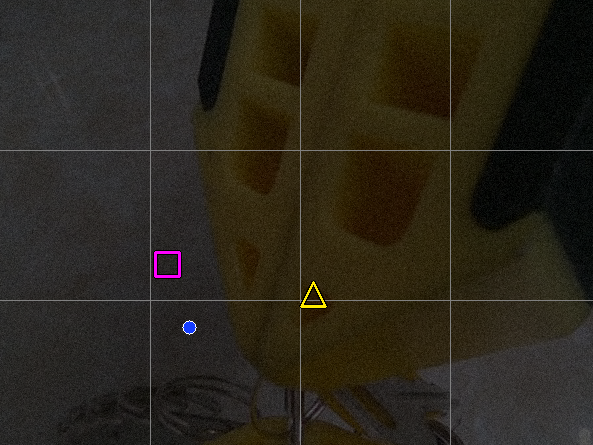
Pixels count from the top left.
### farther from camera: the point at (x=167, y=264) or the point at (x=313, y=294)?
the point at (x=167, y=264)

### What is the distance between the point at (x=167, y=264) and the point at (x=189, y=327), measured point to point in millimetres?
49 mm

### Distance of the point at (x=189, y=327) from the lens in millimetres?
281 mm

